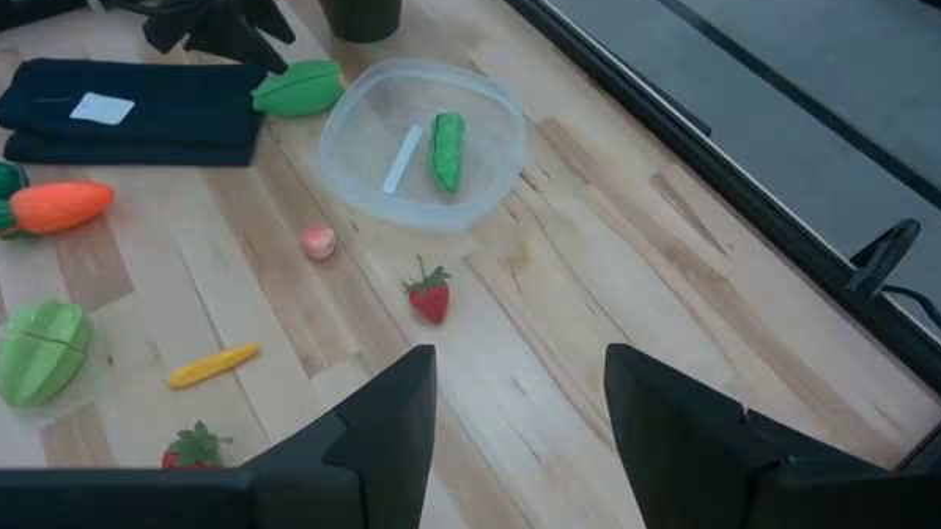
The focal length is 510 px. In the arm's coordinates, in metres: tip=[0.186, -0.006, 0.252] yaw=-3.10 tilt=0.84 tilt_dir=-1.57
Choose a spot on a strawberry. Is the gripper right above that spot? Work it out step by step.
Strawberry: pixel (428, 293)
Where the gripper would land: (470, 486)
Gap right in the picture: about -0.034 m
Gap up in the picture: about 0.138 m
Picture right, in the arm's axes = (cos(yaw), sin(yaw)) = (cos(-3.10), sin(-3.10)) = (-0.999, -0.042)
Picture up, in the arm's axes = (-sin(yaw), cos(yaw)) = (0.042, -0.999)
Move = gap right * picture right + gap up * picture up = -0.034 * (-0.999, -0.042) + 0.138 * (0.042, -0.999) = (0.040, -0.136) m
Goal = tip + move = (0.186, -0.006) + (0.040, -0.136) = (0.226, -0.142) m
Distance to move = sqrt(0.040^2 + (-0.136)^2) = 0.142 m
Lined up (within 0.02 m)? 0.142 >= 0.02, so no
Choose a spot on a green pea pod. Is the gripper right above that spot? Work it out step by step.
Green pea pod: pixel (449, 123)
Where the gripper would land: (470, 486)
Gap right in the picture: about -0.023 m
Gap up in the picture: about 0.311 m
Picture right, in the arm's axes = (cos(yaw), sin(yaw)) = (cos(-3.10), sin(-3.10)) = (-0.999, -0.042)
Picture up, in the arm's axes = (-sin(yaw), cos(yaw)) = (0.042, -0.999)
Move = gap right * picture right + gap up * picture up = -0.023 * (-0.999, -0.042) + 0.311 * (0.042, -0.999) = (0.036, -0.310) m
Goal = tip + move = (0.186, -0.006) + (0.036, -0.310) = (0.222, -0.316) m
Distance to move = sqrt(0.036^2 + (-0.310)^2) = 0.312 m
Lined up (within 0.02 m)? 0.312 >= 0.02, so no
